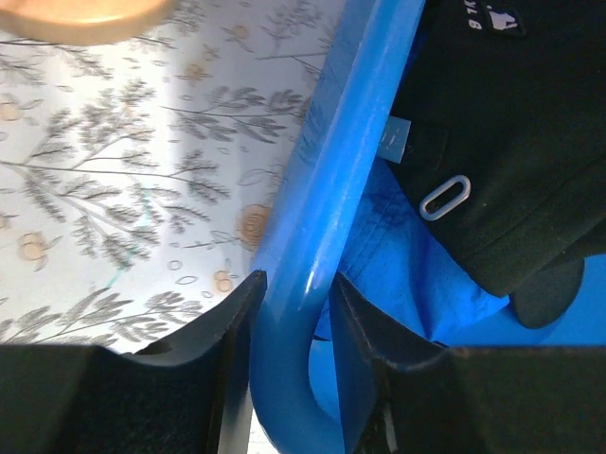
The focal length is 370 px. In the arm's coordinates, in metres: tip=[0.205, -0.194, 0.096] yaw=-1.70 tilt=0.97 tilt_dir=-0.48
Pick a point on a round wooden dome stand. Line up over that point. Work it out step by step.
Round wooden dome stand: pixel (77, 23)
Spot straight below the gripper: (234, 263)
Gap right in the image ≈ -0.084 m
Gap up in the image ≈ 0.119 m
Image right, in the arm's axes = (cos(yaw), sin(yaw)) = (cos(-1.70), sin(-1.70)) = (-0.129, -0.992)
Image up, in the arm's axes = (-sin(yaw), cos(yaw)) = (0.992, -0.129)
Move = gap right × image right + gap up × image up = -0.084 × (-0.129, -0.992) + 0.119 × (0.992, -0.129) = (0.129, 0.068) m
Target = tip + move = (0.205, -0.194) + (0.129, 0.068) = (0.334, -0.126) m
Length of the move = √(0.129² + 0.068²) = 0.146 m
Already lined up (within 0.02 m)? 0.146 ≥ 0.02, so no
